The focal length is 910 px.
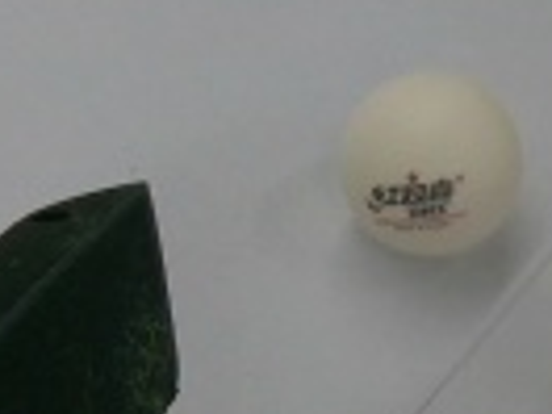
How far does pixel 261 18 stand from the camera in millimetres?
261

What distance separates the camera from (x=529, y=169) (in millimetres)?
218

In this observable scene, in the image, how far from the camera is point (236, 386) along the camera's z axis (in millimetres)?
193

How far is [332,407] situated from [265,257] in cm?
4.1

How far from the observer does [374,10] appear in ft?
0.85

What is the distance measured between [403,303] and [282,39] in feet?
0.29

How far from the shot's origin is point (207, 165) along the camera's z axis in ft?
0.76

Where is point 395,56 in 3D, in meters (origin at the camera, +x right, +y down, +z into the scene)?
(0.032, -0.040, 0.247)

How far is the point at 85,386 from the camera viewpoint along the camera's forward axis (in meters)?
0.09

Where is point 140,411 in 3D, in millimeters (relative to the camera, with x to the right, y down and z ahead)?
(-13, 21, 95)

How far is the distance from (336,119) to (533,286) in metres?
0.07

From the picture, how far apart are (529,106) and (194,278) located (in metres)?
0.10

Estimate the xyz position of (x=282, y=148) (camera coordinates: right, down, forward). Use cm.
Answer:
(0.3, -1.4, 23.2)

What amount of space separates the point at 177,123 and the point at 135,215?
146 millimetres

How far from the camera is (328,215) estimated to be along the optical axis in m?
0.22

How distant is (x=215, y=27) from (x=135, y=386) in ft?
0.59

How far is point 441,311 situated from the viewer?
197 millimetres

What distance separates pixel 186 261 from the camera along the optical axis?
21.4 cm
